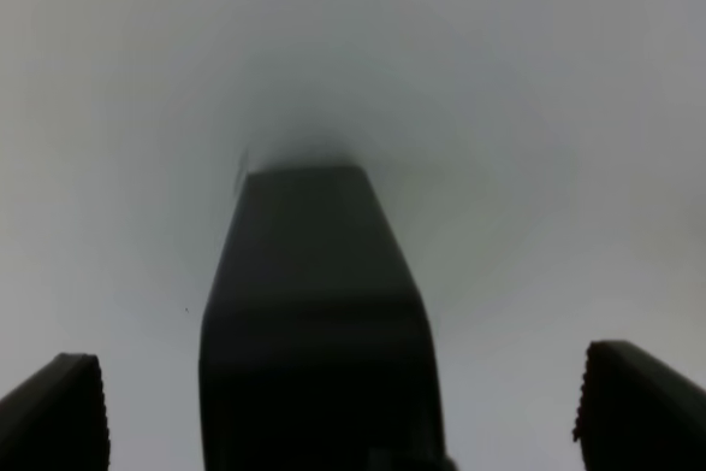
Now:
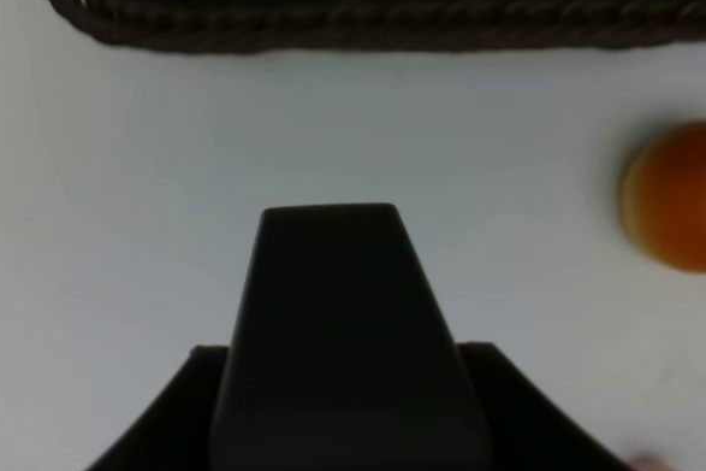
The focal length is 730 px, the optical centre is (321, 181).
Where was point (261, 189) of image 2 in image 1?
out of view
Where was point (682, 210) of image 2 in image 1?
out of view
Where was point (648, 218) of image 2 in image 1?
out of view
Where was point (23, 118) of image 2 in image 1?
out of view
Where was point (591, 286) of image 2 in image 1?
out of view
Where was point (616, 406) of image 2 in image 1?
out of view
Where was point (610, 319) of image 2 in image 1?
out of view
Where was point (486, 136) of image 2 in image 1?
out of view
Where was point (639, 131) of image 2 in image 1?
out of view
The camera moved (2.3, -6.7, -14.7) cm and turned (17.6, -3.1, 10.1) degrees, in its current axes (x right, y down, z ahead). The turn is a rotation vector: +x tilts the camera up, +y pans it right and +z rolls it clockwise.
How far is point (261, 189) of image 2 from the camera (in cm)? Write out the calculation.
In image 1: out of view, so can't triangulate
Depth by eye ≈ 35.1 cm
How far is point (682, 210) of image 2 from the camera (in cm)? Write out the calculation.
In image 1: out of view, so can't triangulate
Depth by eye ≈ 31.4 cm
